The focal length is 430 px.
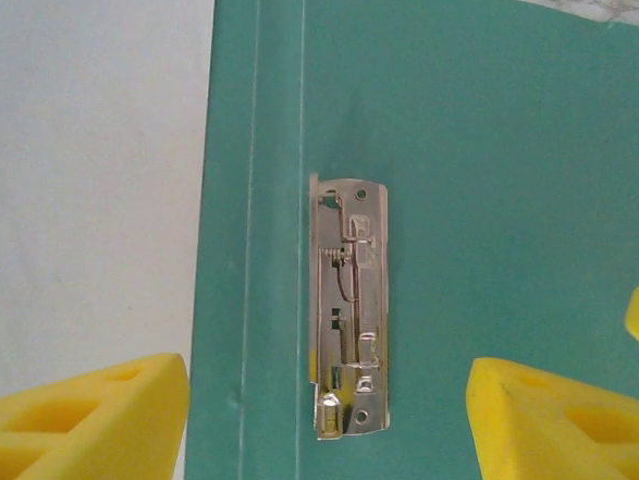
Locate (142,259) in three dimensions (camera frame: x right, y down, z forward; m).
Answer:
(-0.066, 0.007, 0.159)

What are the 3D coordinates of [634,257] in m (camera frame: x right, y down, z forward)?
(0.153, 0.008, 0.203)

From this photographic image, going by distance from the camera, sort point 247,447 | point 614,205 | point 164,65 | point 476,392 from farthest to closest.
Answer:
point 614,205, point 164,65, point 247,447, point 476,392

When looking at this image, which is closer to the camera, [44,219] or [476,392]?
[476,392]

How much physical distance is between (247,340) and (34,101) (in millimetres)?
122

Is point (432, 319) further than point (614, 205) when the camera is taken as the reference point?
No

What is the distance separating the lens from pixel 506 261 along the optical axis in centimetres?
18.9

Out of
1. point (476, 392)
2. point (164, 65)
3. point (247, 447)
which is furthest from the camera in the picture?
point (164, 65)

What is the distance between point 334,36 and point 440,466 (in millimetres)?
189

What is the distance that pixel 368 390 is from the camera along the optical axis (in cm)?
16.4

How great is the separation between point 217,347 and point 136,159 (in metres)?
0.079

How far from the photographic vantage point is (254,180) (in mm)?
173

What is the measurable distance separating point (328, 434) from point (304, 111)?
0.131 metres

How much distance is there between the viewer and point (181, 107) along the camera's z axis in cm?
17.4

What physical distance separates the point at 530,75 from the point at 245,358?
19.3 cm

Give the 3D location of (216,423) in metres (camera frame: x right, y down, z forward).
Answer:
(-0.037, 0.066, 0.152)

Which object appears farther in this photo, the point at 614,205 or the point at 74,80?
the point at 614,205

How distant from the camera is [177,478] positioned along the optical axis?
0.480 feet

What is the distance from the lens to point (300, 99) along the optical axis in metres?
0.185

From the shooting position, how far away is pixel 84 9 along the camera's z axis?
0.174m

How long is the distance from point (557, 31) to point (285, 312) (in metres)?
0.205

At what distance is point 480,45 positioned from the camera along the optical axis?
8.30 inches

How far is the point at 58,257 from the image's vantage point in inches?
6.03
